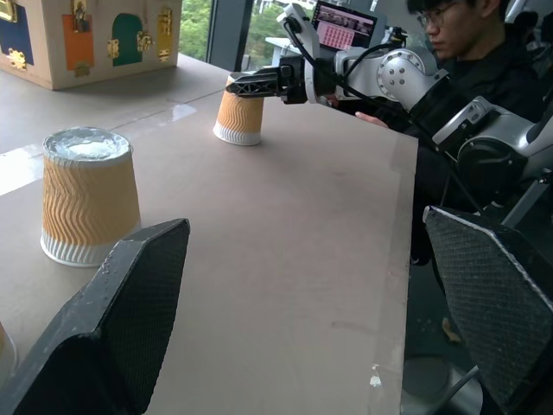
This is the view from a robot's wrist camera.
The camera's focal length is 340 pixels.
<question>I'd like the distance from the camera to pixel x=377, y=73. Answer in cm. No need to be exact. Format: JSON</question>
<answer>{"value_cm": 40}</answer>
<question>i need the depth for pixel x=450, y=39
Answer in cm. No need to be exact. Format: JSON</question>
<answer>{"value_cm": 86}</answer>
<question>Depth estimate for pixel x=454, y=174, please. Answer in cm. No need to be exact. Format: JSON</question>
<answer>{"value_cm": 39}</answer>
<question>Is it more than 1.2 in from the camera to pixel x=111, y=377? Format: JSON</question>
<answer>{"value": true}</answer>
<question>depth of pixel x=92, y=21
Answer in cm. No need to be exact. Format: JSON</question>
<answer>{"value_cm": 48}</answer>
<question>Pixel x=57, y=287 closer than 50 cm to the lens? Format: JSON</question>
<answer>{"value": true}</answer>
